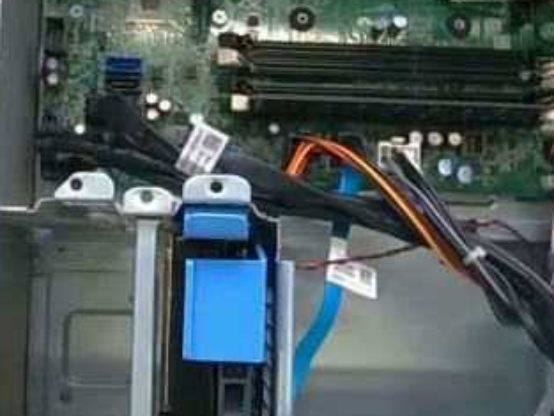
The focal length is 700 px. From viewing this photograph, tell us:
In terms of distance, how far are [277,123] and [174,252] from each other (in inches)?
5.80

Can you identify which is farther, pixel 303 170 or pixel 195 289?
pixel 303 170

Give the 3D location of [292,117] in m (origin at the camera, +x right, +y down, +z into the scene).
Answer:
(0.007, -0.041, 0.321)

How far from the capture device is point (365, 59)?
0.33 meters

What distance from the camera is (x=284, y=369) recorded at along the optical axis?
190 millimetres

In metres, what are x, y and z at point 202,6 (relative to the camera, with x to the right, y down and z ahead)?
(-0.035, -0.095, 0.328)

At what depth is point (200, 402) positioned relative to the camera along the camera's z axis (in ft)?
0.60

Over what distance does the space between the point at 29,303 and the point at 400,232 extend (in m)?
0.17

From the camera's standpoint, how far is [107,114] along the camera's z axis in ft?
0.91

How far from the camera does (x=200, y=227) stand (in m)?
0.18

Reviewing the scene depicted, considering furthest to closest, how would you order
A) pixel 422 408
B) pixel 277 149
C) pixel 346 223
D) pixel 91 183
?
pixel 422 408
pixel 277 149
pixel 346 223
pixel 91 183

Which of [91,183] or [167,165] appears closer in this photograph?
[91,183]

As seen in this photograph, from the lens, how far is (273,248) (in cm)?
19.3

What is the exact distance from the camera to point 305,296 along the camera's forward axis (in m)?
0.31

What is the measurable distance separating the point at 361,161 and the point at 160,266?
0.413ft

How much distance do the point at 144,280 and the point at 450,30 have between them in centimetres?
22.3

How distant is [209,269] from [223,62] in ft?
0.50

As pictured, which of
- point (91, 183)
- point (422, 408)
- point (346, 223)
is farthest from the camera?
point (422, 408)

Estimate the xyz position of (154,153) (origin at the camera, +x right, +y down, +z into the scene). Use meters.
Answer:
(-0.047, -0.021, 0.264)

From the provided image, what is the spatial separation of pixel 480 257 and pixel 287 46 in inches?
5.01

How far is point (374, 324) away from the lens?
0.35m

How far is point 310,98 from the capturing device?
0.30m

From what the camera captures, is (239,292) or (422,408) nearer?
(239,292)
